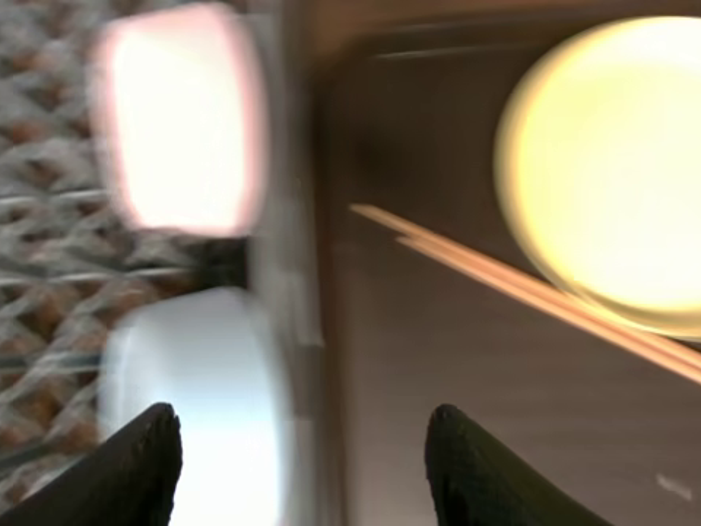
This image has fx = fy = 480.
| Wrist-cam up/down from the gripper axis toward the white cup at (177, 119) | up |
| claw tip to the white bowl at (197, 387) distance (inches) | 3.7 |
| lateral gap from the jaws to the white cup at (177, 119) (inches; use signs: + is right) | -1.9 |
| tool tip to the white cup at (177, 119) along axis (inches) | 5.0 |
